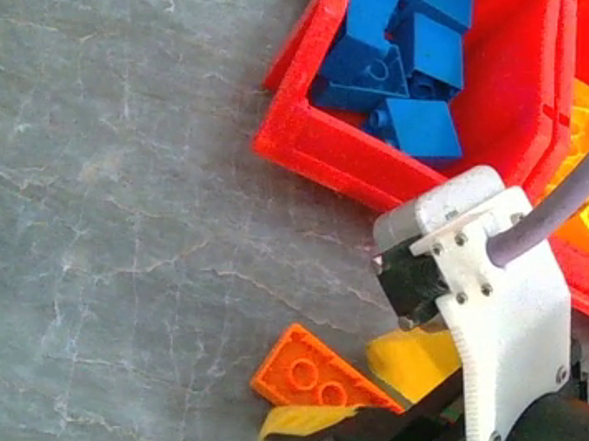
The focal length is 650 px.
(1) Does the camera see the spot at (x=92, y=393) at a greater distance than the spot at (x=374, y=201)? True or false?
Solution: false
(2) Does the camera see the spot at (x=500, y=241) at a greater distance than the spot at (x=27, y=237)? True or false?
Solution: false
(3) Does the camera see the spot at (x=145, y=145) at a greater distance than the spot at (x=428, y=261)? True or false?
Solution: true
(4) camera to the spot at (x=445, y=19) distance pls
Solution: ~36.9 centimetres
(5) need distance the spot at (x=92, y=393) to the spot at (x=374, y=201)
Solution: ~14.4 centimetres
